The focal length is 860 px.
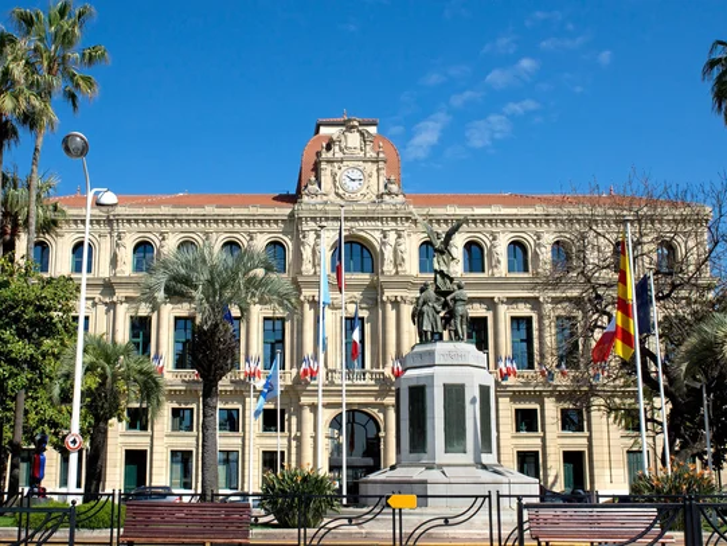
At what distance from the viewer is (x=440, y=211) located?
5172 cm

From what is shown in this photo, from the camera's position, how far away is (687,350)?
77.7 feet

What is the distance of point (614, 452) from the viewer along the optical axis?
162 ft

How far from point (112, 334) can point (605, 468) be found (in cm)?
2967

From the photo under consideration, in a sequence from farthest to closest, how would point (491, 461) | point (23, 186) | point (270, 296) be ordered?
point (23, 186)
point (270, 296)
point (491, 461)

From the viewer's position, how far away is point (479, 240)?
52.6 metres

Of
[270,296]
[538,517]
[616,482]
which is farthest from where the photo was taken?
[616,482]

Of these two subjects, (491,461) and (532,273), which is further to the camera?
(532,273)

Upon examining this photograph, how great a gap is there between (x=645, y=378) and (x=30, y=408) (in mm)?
23522

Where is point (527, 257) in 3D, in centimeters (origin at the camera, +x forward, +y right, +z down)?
(5251, 1000, -94)

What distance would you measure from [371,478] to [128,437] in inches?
1255

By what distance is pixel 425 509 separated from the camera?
1973 cm

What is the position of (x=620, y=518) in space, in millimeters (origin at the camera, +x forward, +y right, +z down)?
(12166, 3624, 3462)

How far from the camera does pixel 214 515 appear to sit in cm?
1312

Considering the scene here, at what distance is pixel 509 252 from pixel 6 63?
31.6 m

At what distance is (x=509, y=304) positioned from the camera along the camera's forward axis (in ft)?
170

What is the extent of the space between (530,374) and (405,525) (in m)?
33.3

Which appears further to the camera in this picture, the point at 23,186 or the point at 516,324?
the point at 516,324

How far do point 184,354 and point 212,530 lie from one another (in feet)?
127

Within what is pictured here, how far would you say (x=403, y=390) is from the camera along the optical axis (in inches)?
864

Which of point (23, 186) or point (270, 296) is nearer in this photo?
point (270, 296)

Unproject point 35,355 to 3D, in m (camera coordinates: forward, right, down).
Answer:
(27.19, -10.40, 2.62)

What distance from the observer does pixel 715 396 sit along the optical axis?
38.9 meters
